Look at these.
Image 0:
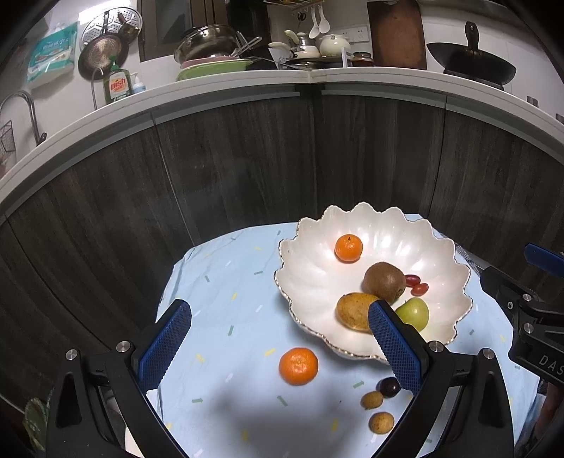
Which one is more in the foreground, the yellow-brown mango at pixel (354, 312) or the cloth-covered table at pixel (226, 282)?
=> the yellow-brown mango
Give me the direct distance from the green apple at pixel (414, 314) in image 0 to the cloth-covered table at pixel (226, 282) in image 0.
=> About 28.4 cm apart.
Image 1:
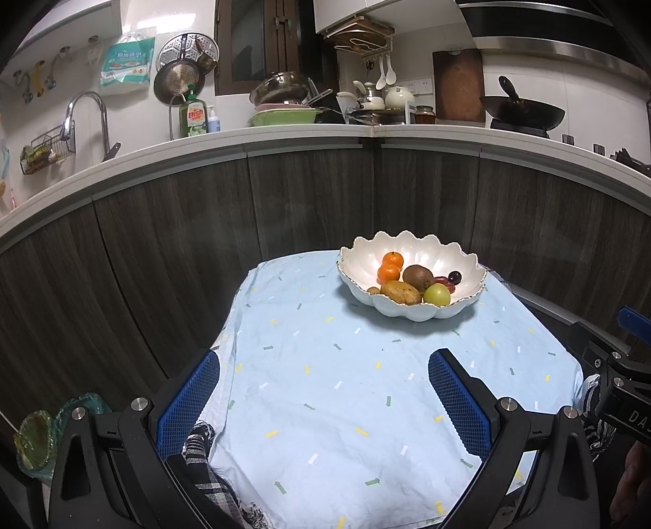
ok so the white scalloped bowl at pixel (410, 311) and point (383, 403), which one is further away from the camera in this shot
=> The farther one is the white scalloped bowl at pixel (410, 311).
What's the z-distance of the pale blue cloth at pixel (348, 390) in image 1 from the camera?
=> The camera is 28.5 cm from the pale blue cloth at pixel (348, 390) in image 1.
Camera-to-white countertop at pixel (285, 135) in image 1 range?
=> Estimated at 59.1 cm.
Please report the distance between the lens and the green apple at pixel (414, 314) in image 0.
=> About 20.9 cm.
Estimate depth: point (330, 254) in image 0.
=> That's 35.6 cm.
